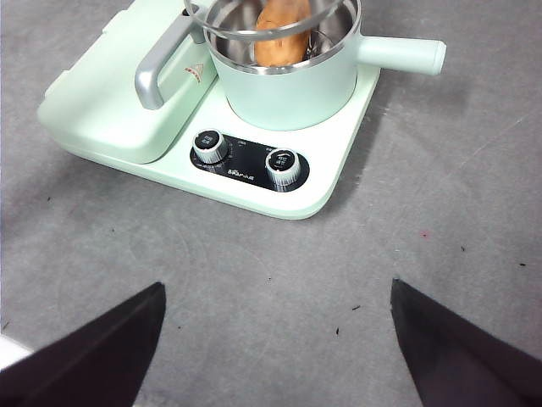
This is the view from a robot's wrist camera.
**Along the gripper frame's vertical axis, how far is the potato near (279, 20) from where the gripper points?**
Up: 10.2cm.

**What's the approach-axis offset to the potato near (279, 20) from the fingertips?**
31.7cm.

